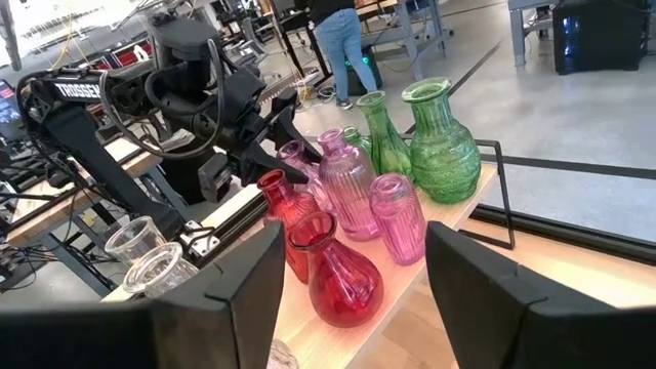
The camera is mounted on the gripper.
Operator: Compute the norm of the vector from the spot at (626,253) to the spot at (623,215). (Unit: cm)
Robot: 131
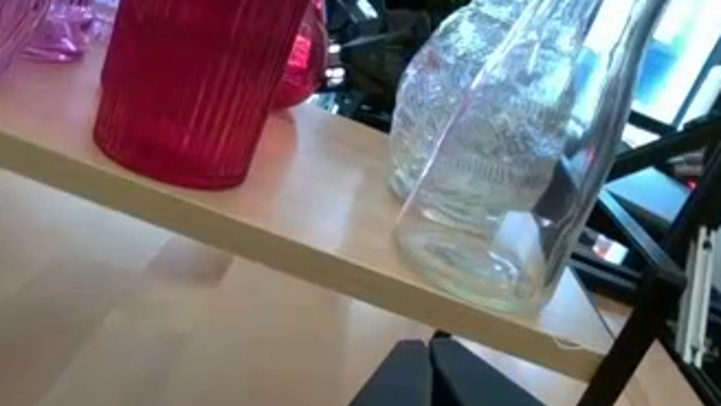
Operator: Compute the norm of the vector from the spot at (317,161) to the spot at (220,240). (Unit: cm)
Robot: 9
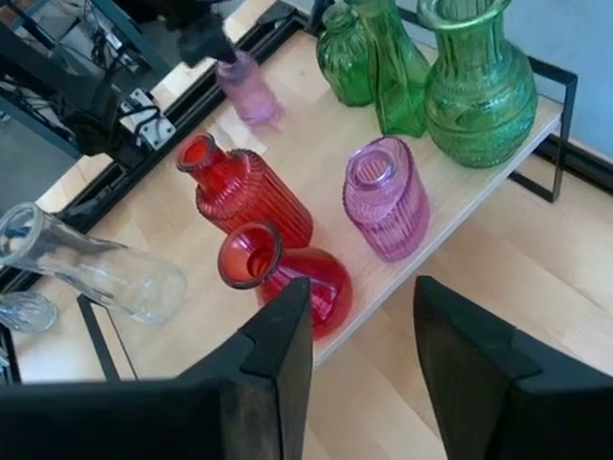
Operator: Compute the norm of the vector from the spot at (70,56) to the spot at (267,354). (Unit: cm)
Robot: 306
